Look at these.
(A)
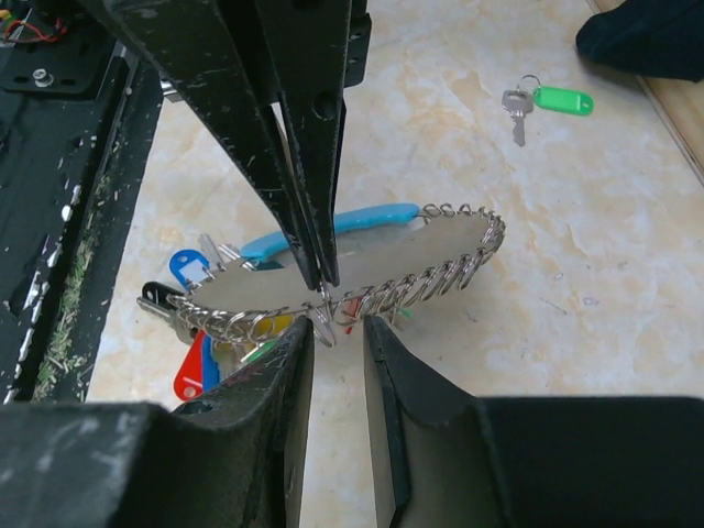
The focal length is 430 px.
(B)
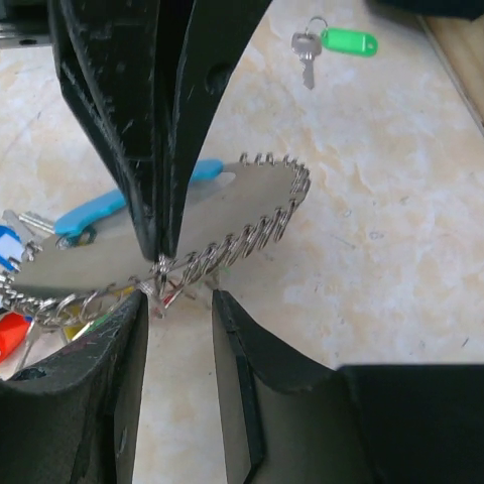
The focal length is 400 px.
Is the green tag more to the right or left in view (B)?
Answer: Right
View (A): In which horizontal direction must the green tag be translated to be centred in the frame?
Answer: Left
